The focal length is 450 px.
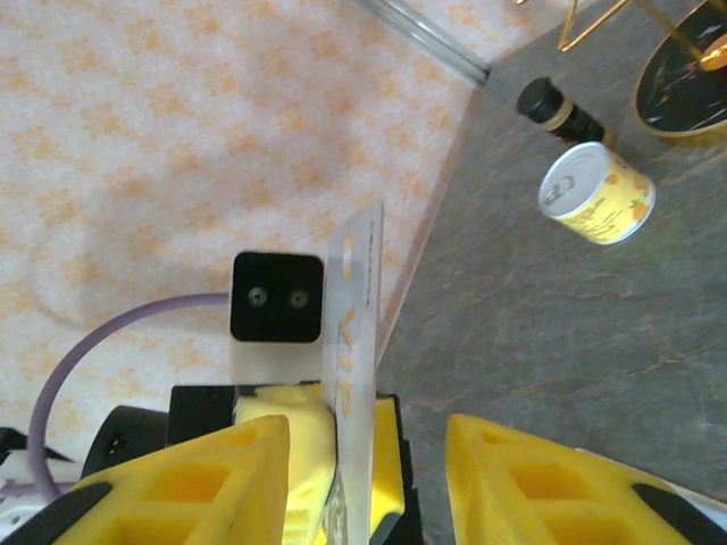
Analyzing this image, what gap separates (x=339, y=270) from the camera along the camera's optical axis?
0.411 feet

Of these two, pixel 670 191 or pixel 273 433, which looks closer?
pixel 273 433

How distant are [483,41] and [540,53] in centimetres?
15.3

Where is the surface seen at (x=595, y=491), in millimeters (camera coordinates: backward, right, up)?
(-63, 32, -32)

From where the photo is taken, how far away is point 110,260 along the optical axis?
65.6 centimetres

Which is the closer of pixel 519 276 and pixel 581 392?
pixel 581 392

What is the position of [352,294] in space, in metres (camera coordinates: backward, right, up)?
(-0.112, -0.004, -0.007)

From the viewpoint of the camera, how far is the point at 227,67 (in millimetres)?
706

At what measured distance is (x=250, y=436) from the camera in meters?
0.081

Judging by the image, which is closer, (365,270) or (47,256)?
(365,270)

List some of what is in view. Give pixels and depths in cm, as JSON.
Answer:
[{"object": "VIP-lettered card", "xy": [353, 330], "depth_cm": 10.9}]

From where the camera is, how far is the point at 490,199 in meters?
0.628

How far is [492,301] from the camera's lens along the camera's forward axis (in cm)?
53.5

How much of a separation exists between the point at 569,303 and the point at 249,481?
42.1cm

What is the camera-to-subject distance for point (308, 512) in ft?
0.389

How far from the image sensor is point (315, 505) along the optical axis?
0.116m

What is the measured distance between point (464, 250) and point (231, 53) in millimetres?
483

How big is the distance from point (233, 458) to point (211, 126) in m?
0.716
